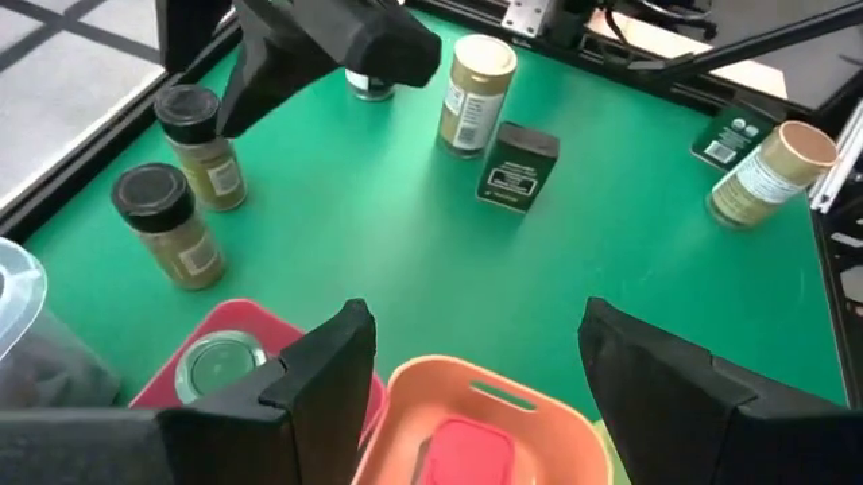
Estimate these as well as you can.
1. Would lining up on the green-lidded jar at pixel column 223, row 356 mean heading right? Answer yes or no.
No
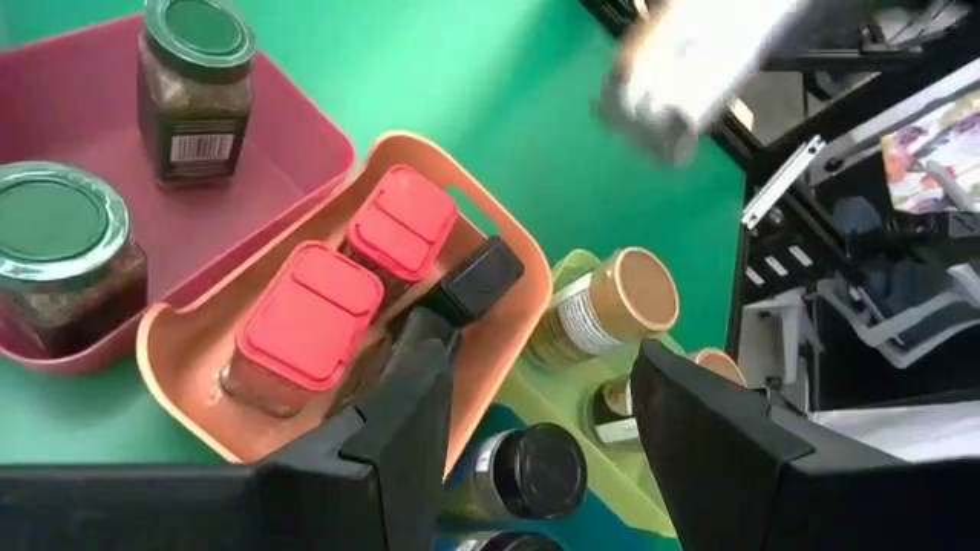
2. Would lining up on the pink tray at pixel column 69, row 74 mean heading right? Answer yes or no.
No
